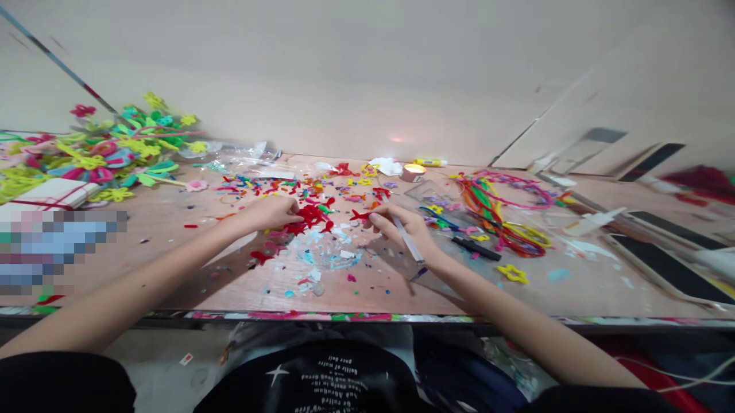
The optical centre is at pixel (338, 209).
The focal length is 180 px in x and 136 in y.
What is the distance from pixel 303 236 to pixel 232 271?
0.412 feet

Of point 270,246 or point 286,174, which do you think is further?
point 286,174

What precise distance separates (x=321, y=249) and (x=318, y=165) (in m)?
0.30

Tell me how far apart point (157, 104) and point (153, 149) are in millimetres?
185

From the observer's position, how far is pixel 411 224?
23.5 centimetres

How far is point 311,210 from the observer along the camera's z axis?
1.247 feet

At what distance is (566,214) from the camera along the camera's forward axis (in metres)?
0.46

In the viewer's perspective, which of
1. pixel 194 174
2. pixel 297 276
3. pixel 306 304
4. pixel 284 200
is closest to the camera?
pixel 306 304

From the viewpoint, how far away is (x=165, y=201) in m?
0.38

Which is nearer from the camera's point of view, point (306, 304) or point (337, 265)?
point (306, 304)

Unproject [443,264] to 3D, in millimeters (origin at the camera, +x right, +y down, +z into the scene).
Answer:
(125, 87, 218)

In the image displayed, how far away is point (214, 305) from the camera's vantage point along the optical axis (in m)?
0.24

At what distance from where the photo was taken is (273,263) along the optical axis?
28.6cm

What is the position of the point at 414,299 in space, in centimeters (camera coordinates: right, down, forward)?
(10.7, 16.9, 25.9)

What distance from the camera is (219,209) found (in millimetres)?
381

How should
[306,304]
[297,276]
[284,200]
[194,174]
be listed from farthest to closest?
[194,174]
[284,200]
[297,276]
[306,304]

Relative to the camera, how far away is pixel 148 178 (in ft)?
1.35

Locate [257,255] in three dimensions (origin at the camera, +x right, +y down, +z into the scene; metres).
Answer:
(-0.129, 0.098, 0.293)

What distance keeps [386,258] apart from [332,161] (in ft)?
1.53

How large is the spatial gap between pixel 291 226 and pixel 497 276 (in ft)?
1.19

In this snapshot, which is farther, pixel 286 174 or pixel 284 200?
pixel 286 174

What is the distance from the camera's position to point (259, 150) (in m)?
0.54

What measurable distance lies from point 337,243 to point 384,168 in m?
0.37
